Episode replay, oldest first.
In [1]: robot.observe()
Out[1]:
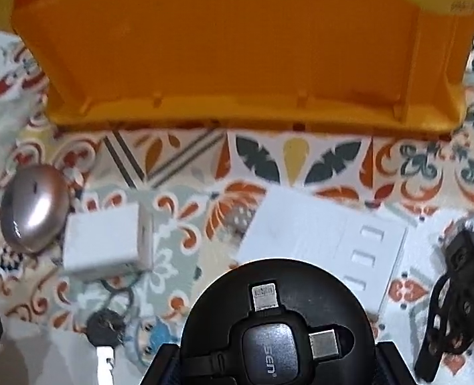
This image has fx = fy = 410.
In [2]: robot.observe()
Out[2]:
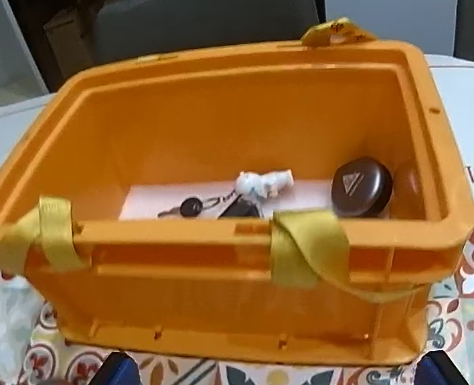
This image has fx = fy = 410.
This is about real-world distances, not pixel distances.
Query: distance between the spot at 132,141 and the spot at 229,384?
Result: My estimate is 23.5 cm.
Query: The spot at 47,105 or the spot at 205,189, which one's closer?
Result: The spot at 47,105 is closer to the camera.
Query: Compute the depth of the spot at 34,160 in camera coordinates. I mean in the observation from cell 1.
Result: I'd say 29.7 cm.
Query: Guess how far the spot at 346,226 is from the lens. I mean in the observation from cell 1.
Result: Close to 19.9 cm.
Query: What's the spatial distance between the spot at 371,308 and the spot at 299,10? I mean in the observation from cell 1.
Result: Roughly 14.5 cm.
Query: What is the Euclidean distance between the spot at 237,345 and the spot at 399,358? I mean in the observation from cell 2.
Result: I get 11.4 cm.
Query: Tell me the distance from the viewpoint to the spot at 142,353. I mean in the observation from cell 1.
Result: 17.9 cm, roughly.
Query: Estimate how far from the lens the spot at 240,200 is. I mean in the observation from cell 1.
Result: It's roughly 23.8 cm from the lens.
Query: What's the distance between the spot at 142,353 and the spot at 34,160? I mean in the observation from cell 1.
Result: They're about 19.3 cm apart.
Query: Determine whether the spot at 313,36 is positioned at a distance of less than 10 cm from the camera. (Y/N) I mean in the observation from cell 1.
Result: N
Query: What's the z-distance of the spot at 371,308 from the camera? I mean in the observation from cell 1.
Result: The depth is 17.6 cm.
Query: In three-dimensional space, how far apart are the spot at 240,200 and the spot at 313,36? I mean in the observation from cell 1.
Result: Somewhere around 10.0 cm.
